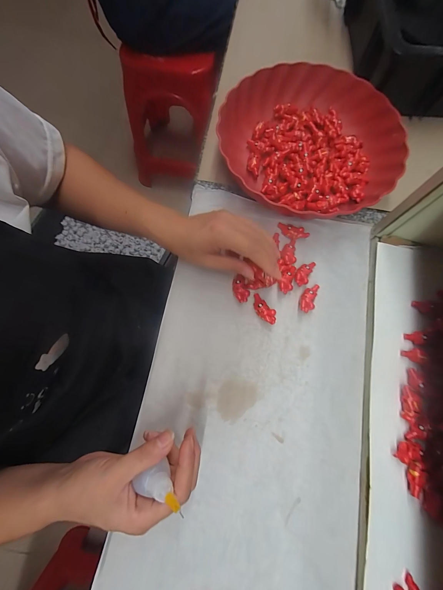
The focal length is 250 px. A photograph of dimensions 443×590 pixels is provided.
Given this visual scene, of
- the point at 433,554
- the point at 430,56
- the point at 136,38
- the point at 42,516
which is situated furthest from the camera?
the point at 136,38

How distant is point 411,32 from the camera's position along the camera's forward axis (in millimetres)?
381

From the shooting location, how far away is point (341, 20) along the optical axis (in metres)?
0.474

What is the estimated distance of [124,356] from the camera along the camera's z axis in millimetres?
382

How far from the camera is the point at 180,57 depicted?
0.745 metres

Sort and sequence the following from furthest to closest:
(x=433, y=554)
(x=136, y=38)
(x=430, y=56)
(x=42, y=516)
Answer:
1. (x=136, y=38)
2. (x=430, y=56)
3. (x=433, y=554)
4. (x=42, y=516)

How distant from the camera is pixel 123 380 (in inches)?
14.69

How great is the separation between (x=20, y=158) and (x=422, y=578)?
21.38 inches

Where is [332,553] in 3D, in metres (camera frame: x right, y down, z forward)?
(0.109, 0.255, 0.245)

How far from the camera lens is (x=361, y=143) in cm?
36.4

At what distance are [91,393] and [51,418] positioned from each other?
0.168ft

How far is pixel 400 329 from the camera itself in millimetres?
288

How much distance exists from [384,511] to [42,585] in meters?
0.888

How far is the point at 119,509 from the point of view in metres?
0.190

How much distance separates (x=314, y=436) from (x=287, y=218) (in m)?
0.269

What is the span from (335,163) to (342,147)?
0.035 metres

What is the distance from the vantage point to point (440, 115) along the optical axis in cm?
39.3

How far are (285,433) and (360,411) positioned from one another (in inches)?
3.52

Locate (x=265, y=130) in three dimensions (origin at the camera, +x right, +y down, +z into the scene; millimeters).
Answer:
(66, -245, 370)

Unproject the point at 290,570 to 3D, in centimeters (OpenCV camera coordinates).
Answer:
(6.6, 26.5, 23.9)

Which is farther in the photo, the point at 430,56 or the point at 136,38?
the point at 136,38

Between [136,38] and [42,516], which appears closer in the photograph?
[42,516]
